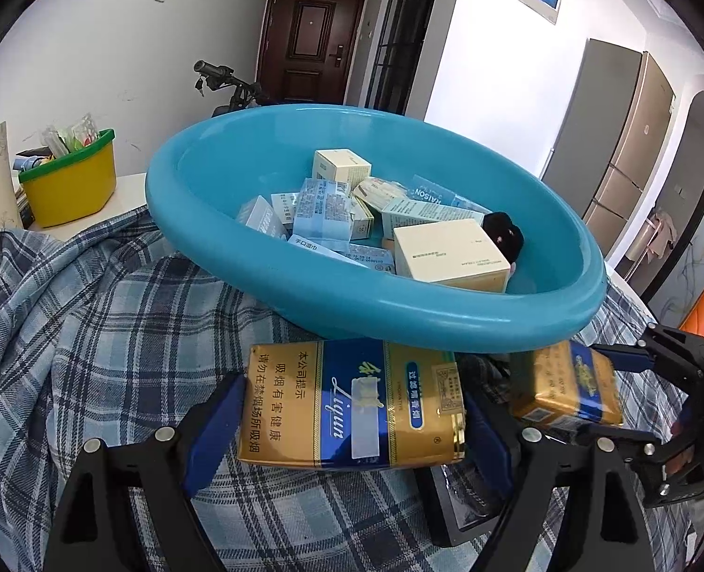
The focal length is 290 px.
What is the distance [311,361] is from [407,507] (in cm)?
9.2

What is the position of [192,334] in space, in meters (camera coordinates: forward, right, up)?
(0.162, -0.102, -0.030)

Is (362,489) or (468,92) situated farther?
(468,92)

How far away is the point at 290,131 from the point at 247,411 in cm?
28.6

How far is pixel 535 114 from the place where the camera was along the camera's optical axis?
1.24m

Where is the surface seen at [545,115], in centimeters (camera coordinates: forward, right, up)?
(123.7, 119.0, 105.9)

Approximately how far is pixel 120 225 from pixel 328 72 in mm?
4037

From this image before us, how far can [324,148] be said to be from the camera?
309 millimetres

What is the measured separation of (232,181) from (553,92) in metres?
1.93

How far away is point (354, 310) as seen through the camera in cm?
7.7

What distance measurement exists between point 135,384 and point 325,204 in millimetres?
184

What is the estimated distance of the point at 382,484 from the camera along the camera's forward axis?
12.0cm

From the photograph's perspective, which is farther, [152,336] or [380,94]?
[380,94]

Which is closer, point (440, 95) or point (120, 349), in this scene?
point (120, 349)

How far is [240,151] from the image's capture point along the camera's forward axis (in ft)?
0.77

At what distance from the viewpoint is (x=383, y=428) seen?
0.303ft

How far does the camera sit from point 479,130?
4.366ft

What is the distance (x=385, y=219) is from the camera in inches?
9.14

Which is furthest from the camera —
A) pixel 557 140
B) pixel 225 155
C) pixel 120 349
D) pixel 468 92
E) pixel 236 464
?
pixel 557 140

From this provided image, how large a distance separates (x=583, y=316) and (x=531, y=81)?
1805mm

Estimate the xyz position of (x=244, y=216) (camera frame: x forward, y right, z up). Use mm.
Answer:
(183, -73, 48)

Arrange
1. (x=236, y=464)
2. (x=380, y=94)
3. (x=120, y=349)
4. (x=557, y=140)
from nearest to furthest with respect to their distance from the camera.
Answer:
1. (x=236, y=464)
2. (x=120, y=349)
3. (x=557, y=140)
4. (x=380, y=94)

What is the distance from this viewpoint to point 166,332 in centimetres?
15.5
